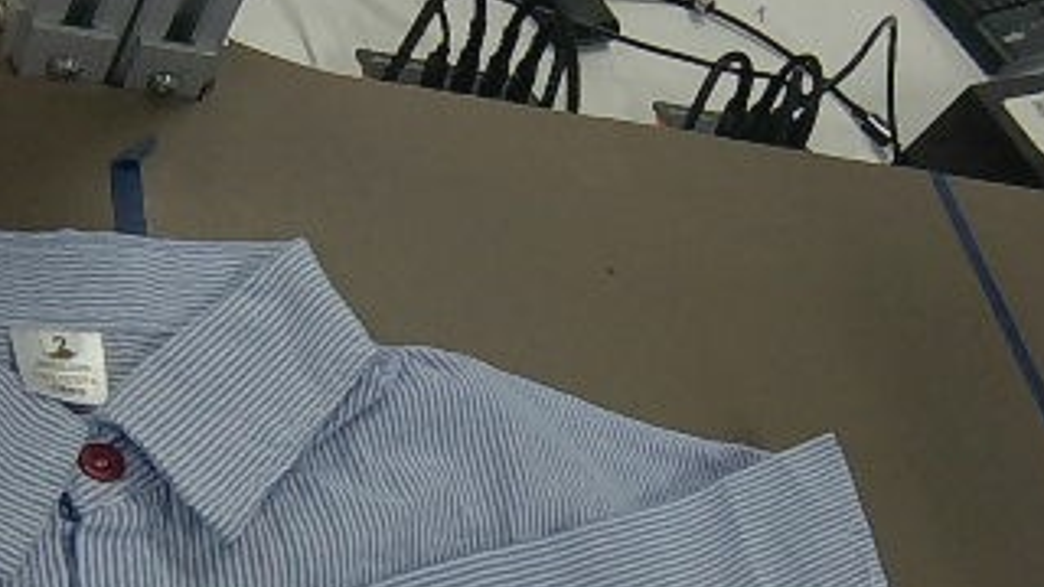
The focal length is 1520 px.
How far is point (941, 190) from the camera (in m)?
0.700
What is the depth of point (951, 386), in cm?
62.4
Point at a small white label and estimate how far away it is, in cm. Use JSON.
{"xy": [60, 363], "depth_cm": 42.4}
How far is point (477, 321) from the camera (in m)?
0.514
